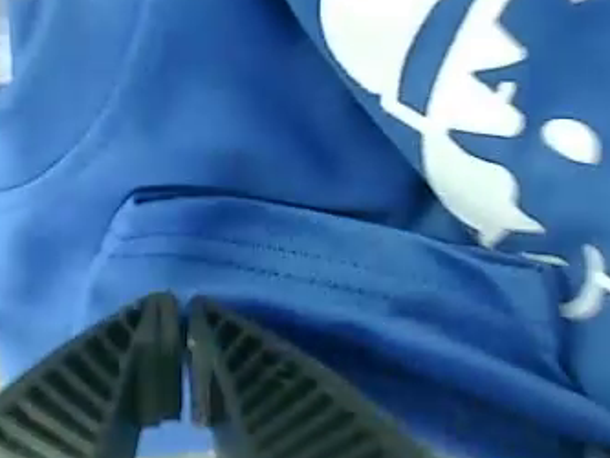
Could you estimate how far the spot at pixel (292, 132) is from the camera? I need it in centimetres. ~18.4 centimeters
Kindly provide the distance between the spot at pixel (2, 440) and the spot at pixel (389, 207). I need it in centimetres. ~11.8 centimeters
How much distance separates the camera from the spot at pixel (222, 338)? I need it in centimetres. ~12.5 centimeters
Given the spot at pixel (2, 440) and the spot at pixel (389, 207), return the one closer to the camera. the spot at pixel (2, 440)
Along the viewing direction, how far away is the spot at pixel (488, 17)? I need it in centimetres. ~17.2 centimeters
